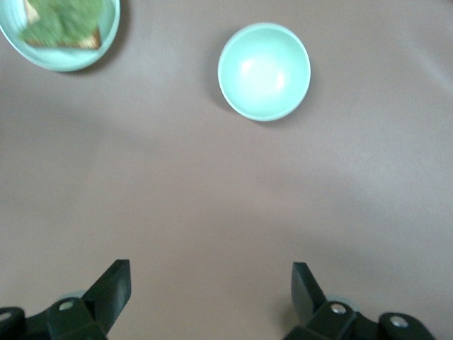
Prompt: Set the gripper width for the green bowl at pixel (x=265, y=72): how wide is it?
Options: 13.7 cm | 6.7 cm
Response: 13.7 cm

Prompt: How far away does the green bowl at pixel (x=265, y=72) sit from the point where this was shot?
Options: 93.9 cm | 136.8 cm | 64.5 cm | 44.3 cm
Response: 44.3 cm

